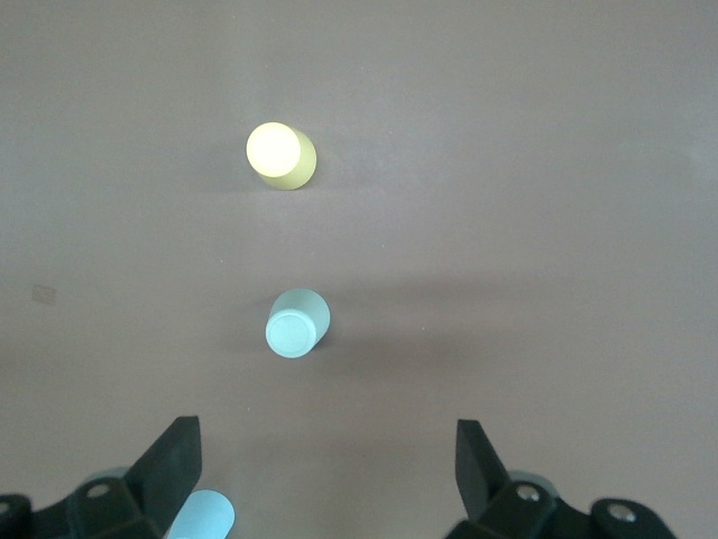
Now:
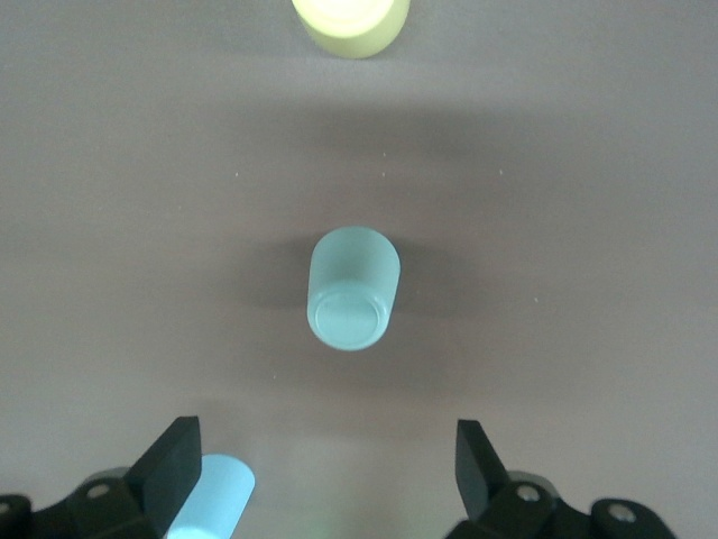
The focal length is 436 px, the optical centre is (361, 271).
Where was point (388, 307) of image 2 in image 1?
[319, 330]
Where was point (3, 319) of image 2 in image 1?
[48, 381]
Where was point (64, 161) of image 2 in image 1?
[112, 261]
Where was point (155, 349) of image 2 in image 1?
[159, 396]
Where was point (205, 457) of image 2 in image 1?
[193, 495]
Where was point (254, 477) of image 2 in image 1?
[233, 510]
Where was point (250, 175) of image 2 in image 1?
[230, 261]
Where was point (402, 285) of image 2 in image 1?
[333, 327]
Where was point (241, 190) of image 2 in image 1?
[224, 271]
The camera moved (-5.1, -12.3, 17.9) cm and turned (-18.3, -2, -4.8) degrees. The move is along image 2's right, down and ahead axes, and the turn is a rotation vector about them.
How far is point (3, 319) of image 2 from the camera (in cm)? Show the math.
In image 1: (48, 381)
Lens distortion: small
With the camera's turn undone = (48, 381) rotated by (18.3, 2, 4.8) degrees = (74, 214)
Parallax in y = 214 - 319 = -105 px
Pixels from centre = 214 - 271 = -57 px
Depth = (focal length * move down - pixels from centre * move ahead) / parallax = (436 * (-12.3) - (-57) * 17.9) / (-105) = (-5362.8 - (-1020.3)) / (-105) = -4342.5 / (-105) = 41.4 cm
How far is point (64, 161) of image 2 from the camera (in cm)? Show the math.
In image 1: (112, 261)
Lens distortion: small
With the camera's turn undone = (112, 261) rotated by (18.3, 2, 4.8) degrees = (123, 95)
Parallax in y = 95 - 161 = -66 px
Pixels from centre = 95 - 271 = -176 px
Depth = (focal length * move down - pixels from centre * move ahead) / parallax = (436 * (-12.3) - (-176) * 17.9) / (-66) = (-5362.8 - (-3150.4)) / (-66) = -2212.4 / (-66) = 33.5 cm
